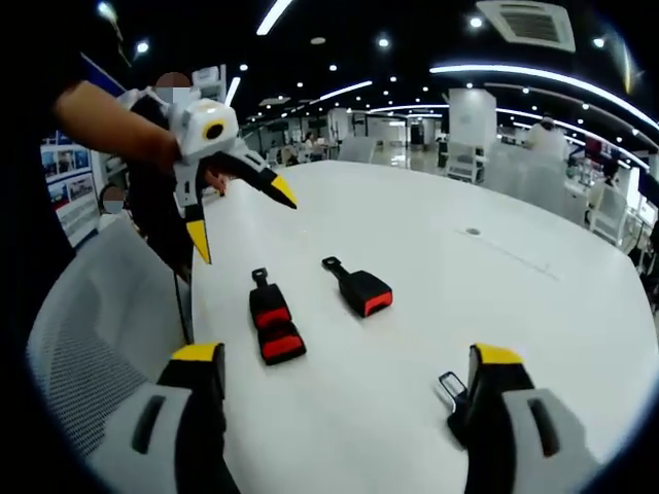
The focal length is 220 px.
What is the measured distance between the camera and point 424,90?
4333mm

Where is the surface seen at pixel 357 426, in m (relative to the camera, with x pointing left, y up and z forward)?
(-0.019, -0.159, 0.149)

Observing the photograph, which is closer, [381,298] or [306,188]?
[381,298]

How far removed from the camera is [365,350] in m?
0.228

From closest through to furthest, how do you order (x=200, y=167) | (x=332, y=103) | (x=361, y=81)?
(x=200, y=167)
(x=361, y=81)
(x=332, y=103)

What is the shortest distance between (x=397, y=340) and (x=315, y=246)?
27.1 centimetres

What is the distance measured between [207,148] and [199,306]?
246 mm

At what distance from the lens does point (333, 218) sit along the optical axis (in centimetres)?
58.9

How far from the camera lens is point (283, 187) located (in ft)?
0.831

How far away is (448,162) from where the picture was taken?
2581 mm

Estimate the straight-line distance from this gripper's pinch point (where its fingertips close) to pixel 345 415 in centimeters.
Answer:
9.8

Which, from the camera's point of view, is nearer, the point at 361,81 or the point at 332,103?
the point at 361,81

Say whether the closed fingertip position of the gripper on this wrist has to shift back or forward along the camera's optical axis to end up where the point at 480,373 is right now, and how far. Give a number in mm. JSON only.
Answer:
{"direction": "back", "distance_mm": 55}

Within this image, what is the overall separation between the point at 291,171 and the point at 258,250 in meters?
1.149

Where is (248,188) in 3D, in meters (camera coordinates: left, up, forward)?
(0.485, 0.347, 1.092)

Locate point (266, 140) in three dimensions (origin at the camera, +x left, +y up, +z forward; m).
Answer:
(2.113, 3.338, 5.658)

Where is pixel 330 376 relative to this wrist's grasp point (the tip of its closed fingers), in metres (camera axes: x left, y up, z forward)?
(0.011, -0.069, 0.076)

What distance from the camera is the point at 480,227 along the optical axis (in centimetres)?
49.0

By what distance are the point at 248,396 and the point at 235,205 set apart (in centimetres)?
79.8

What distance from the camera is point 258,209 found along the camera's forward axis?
0.723m

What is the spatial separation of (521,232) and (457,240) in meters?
0.267

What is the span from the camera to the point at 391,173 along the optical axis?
115.0cm

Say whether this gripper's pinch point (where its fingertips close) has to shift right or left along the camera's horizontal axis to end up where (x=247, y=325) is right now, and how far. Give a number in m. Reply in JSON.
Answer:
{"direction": "left", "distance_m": 0.126}

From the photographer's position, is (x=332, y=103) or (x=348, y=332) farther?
(x=332, y=103)

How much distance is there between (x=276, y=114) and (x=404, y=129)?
3863mm

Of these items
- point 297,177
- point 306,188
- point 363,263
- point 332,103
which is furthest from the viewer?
point 332,103

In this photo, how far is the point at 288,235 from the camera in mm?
513
